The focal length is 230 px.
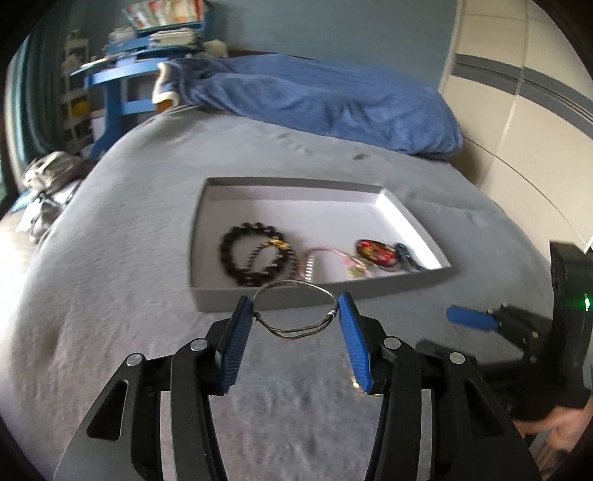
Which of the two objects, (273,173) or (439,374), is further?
(273,173)

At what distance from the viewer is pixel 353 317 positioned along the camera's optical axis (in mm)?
94

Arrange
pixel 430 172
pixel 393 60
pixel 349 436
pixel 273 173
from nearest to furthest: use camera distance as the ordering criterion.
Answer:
1. pixel 349 436
2. pixel 273 173
3. pixel 430 172
4. pixel 393 60

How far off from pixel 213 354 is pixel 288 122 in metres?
0.878

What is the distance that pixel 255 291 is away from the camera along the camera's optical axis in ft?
0.558

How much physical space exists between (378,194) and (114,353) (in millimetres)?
421

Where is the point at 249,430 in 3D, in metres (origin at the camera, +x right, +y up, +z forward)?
(-0.032, -0.129, 0.117)

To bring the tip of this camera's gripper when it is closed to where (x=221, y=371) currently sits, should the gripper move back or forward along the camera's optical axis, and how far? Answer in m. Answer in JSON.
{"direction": "back", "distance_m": 0.063}

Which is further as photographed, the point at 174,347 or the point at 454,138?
the point at 454,138

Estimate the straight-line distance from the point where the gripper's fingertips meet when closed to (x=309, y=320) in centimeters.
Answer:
7.6

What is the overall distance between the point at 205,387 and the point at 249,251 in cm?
18.8

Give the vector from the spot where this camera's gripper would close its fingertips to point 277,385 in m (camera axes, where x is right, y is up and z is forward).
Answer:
(-0.015, -0.071, 0.017)

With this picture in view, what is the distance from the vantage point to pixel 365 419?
0.432 feet

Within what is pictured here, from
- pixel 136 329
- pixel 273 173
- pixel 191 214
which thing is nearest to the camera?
pixel 136 329

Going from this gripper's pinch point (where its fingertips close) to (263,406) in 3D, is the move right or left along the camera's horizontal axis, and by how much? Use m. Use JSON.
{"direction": "left", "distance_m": 0.024}

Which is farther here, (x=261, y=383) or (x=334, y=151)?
(x=334, y=151)

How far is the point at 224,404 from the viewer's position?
5.01 inches

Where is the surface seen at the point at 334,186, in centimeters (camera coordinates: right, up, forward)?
(5.8, 9.1, 34.4)

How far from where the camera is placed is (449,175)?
74.9 centimetres

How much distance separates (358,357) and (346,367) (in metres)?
0.108

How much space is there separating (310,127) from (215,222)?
0.700m

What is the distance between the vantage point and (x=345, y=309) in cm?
10.4

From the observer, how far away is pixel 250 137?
56.2cm

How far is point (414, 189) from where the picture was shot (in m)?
0.509

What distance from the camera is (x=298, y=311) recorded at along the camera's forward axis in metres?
0.202

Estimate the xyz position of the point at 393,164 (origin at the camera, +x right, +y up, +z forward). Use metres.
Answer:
(0.303, 0.252, 0.641)

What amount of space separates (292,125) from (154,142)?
541mm
